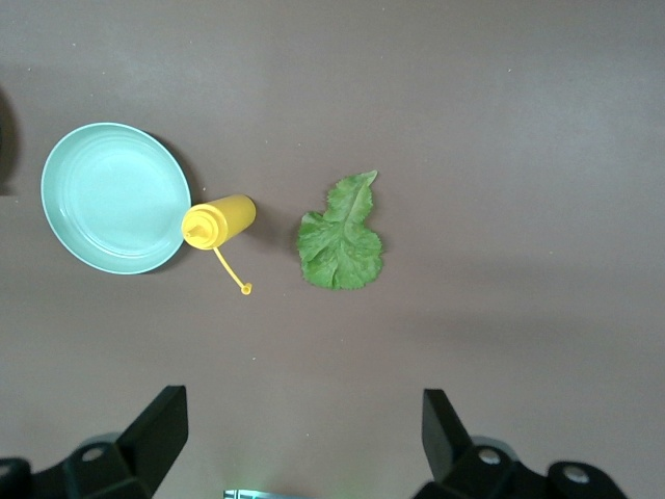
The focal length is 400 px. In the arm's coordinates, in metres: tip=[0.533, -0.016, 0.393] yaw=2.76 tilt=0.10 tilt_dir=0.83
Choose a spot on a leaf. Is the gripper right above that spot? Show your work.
Leaf: at (340, 250)
Going straight down, the gripper lands at: (334, 235)
Error right in the image ≈ 0.008 m
Error up in the image ≈ -0.019 m
Image right, in the arm's axes = (cos(yaw), sin(yaw)) = (cos(2.76), sin(2.76)) = (-0.928, 0.372)
Image up, in the arm's axes = (-sin(yaw), cos(yaw)) = (-0.372, -0.928)
Move = error right × image right + error up × image up = 0.008 × (-0.928, 0.372) + (-0.019) × (-0.372, -0.928) = (0.000, 0.021) m
Target = tip + move = (0.533, -0.016) + (0.000, 0.021) = (0.533, 0.005) m
Distance to move = √(0.000² + 0.021²) = 0.021 m
Lined up (within 0.02 m)? 0.021 ≥ 0.02, so no
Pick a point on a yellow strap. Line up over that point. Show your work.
Yellow strap: at (245, 288)
Going straight down, the gripper lands at: (334, 235)
Error right in the image ≈ -0.093 m
Error up in the image ≈ -0.035 m
Image right, in the arm's axes = (cos(yaw), sin(yaw)) = (cos(2.76), sin(2.76)) = (-0.928, 0.372)
Image up, in the arm's axes = (-sin(yaw), cos(yaw)) = (-0.372, -0.928)
Move = error right × image right + error up × image up = -0.093 × (-0.928, 0.372) + (-0.035) × (-0.372, -0.928) = (0.099, -0.002) m
Target = tip + move = (0.533, -0.016) + (0.099, -0.002) = (0.632, -0.018) m
Distance to move = √(0.099² + (-0.002)²) = 0.099 m
Lined up already (within 0.02 m)? 0.099 ≥ 0.02, so no
